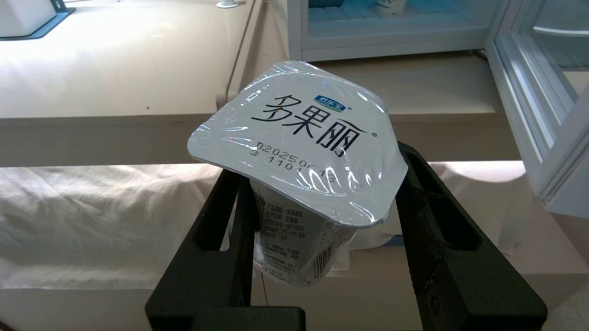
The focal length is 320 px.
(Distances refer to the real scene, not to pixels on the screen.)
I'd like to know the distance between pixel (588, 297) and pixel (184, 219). 136.0 centimetres.
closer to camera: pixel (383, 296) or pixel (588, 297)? Pixel (383, 296).
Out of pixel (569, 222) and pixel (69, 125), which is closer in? Pixel (69, 125).
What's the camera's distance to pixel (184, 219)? 76.7 centimetres.
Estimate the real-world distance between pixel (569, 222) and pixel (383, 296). 53.7 centimetres.
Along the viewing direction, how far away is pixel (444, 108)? 47.0 centimetres.
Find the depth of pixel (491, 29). 53.9 centimetres.
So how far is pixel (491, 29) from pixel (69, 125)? 68.1 centimetres.
